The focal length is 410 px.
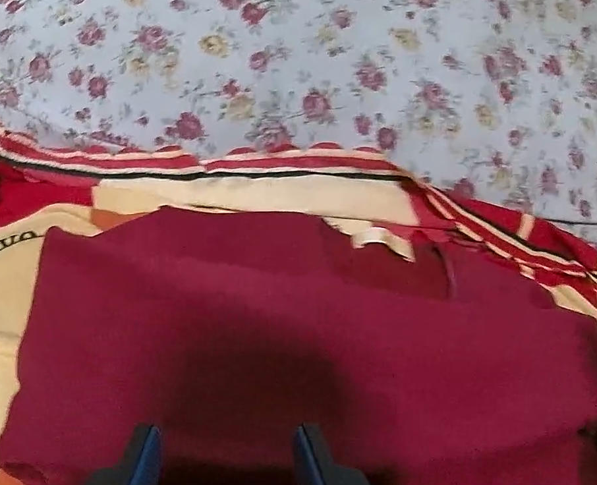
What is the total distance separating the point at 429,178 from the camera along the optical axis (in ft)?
1.198

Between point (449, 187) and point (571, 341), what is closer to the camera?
point (571, 341)

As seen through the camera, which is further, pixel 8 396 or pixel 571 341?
pixel 571 341

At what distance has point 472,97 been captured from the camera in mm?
354

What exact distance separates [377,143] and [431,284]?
0.459 feet

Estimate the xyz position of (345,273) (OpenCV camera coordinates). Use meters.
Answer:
(0.031, 0.020, 0.267)

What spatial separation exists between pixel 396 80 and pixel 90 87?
0.891ft

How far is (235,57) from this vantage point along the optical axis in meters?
0.328

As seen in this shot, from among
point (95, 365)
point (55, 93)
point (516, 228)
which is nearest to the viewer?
point (95, 365)

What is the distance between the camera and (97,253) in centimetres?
19.4

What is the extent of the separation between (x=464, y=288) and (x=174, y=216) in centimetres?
20.6

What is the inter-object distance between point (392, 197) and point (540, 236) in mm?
169

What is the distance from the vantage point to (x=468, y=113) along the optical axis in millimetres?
356

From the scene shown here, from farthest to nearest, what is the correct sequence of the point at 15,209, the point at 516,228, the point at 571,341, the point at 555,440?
the point at 516,228, the point at 15,209, the point at 571,341, the point at 555,440

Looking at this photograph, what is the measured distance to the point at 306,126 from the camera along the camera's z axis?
34.6cm

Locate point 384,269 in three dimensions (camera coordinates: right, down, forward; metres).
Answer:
(0.061, 0.017, 0.283)

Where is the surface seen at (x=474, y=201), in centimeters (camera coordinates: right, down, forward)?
(17.1, -4.6, 36.8)

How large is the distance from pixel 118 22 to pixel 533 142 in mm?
418

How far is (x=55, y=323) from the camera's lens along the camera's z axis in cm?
15.4

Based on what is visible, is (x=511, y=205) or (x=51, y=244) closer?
(x=51, y=244)

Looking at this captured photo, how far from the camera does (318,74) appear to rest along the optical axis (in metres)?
0.337

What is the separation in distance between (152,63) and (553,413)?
39.5 cm

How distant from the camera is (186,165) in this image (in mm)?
327
